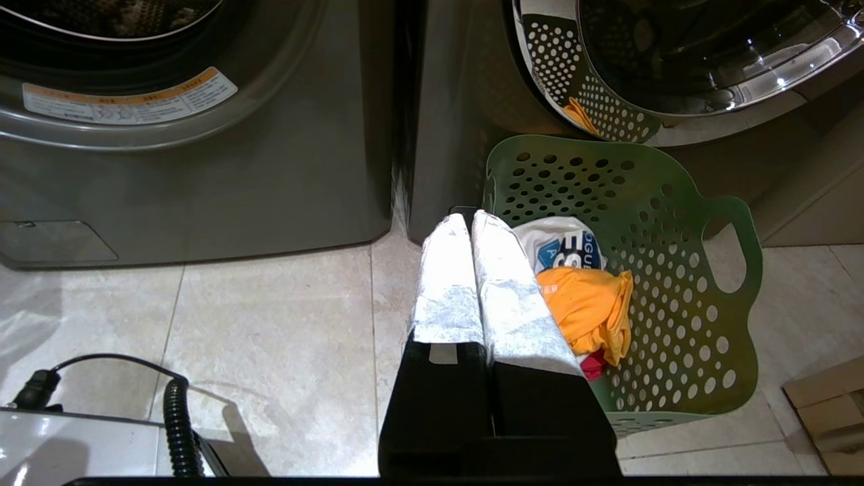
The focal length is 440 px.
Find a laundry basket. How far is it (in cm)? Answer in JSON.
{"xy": [682, 269], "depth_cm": 59.9}
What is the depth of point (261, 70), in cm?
53.3
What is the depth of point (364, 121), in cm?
59.9
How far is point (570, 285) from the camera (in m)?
0.65
